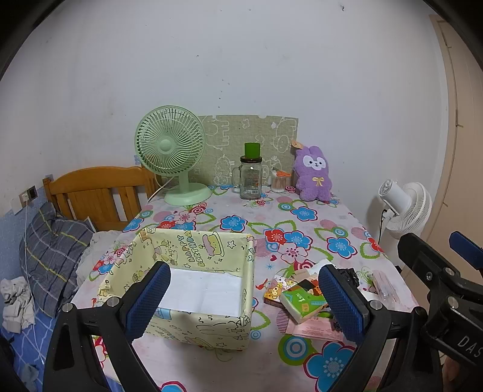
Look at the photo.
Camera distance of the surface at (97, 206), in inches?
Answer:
Approximately 30.4 inches.
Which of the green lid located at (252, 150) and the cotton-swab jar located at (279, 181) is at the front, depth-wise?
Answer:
The green lid, I think.
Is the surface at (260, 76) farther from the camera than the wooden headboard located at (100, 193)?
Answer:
no
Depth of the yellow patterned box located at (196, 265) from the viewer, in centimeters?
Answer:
Estimated at 32.1 centimeters.
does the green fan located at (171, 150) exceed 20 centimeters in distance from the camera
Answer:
yes
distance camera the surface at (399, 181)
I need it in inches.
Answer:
That's 29.3 inches.
